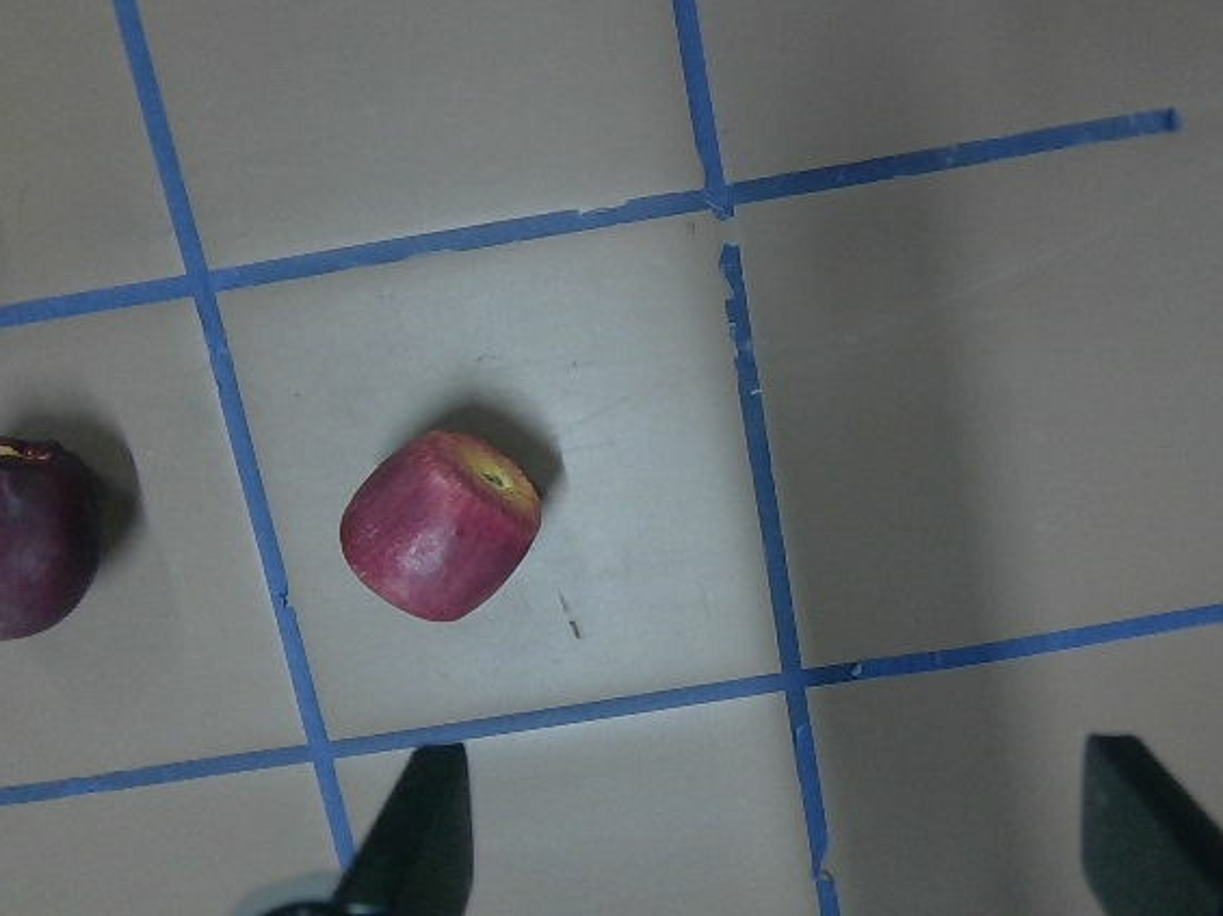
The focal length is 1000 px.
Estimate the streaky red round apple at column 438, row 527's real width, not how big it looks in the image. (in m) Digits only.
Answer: 0.074
